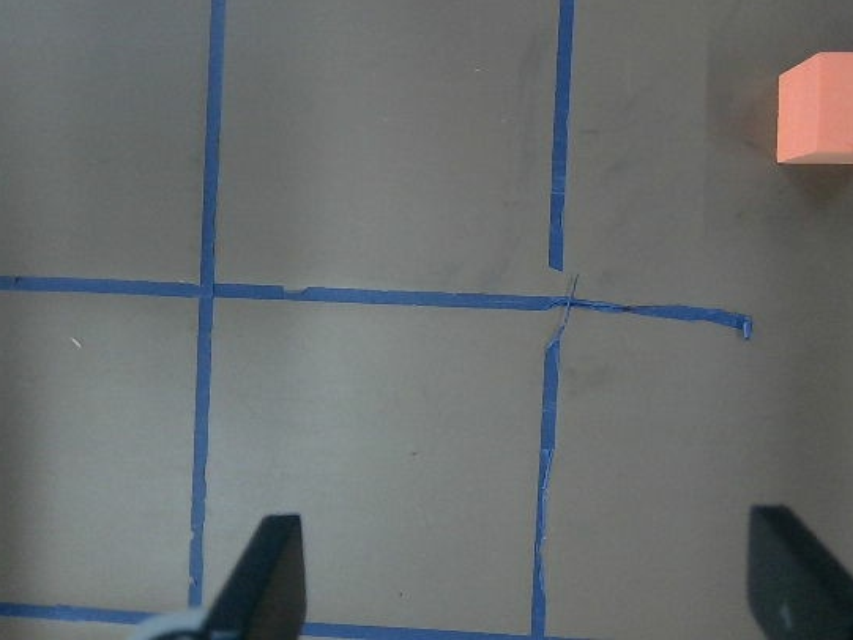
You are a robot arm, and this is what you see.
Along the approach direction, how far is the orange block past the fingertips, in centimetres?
Along the tool axis, the orange block sits beyond the tool tip by 29.6 centimeters.
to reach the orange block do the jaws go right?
yes
